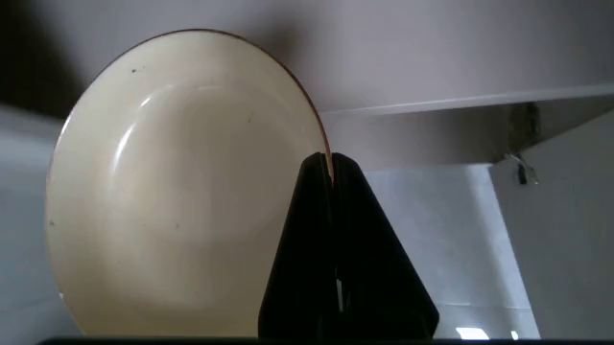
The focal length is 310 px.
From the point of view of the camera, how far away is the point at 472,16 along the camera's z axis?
9.04 inches

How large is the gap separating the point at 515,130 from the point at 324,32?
0.298 metres

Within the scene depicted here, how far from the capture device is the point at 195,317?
6.24 inches

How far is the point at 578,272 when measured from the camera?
0.292 meters

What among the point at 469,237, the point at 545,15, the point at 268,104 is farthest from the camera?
the point at 469,237

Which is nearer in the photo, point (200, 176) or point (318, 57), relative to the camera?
point (200, 176)

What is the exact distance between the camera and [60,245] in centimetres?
15.8

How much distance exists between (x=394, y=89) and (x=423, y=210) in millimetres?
393

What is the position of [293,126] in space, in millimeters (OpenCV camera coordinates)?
(-7, -23, 153)

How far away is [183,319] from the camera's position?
0.521 ft

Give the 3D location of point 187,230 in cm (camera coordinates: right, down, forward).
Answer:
(-6.5, 3.2, 17.0)

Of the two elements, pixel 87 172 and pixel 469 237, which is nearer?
pixel 87 172

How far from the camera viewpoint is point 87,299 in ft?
0.511

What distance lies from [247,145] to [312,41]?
14.5 cm

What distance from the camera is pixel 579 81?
0.663ft

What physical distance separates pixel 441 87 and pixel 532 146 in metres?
0.199

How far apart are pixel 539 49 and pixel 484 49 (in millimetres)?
34

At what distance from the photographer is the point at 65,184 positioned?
0.539ft

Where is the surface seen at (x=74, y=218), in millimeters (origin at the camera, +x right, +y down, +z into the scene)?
(-123, 24, 165)

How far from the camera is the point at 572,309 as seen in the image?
318 mm

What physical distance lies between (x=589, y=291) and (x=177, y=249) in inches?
13.67

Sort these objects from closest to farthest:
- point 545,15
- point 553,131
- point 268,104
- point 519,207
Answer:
1. point 268,104
2. point 545,15
3. point 553,131
4. point 519,207

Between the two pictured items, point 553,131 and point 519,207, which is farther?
point 519,207
